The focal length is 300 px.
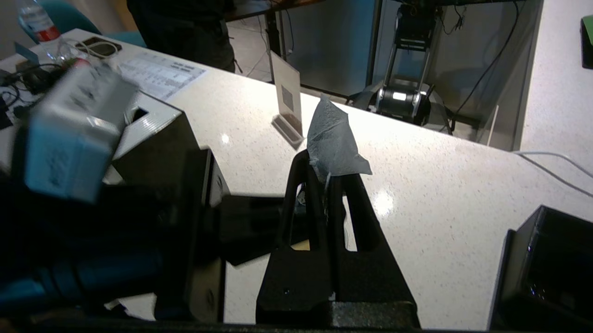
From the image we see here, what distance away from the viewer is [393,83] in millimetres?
1465

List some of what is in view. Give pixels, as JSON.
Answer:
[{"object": "pale grey tea bag", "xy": [333, 136]}]

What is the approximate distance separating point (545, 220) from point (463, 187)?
15.4 centimetres

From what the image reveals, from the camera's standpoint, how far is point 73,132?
126 millimetres

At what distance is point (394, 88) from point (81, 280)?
1.368 meters

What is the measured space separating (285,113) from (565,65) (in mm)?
720

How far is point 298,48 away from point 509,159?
1.758 m

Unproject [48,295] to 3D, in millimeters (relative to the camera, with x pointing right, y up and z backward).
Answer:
(-134, -70, -161)

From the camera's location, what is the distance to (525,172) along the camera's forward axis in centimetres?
52.6

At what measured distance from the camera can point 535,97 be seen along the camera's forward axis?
0.668 m

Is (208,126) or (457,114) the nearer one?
(208,126)

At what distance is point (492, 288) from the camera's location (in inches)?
15.82

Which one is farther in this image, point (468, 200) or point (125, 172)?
point (468, 200)

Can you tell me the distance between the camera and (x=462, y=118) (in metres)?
1.702

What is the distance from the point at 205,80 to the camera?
81.8cm

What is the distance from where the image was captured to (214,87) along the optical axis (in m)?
0.790

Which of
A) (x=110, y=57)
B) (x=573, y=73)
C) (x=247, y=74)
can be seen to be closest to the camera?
(x=573, y=73)

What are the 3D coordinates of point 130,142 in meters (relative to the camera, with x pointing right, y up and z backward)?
(-0.240, 0.036, -0.431)
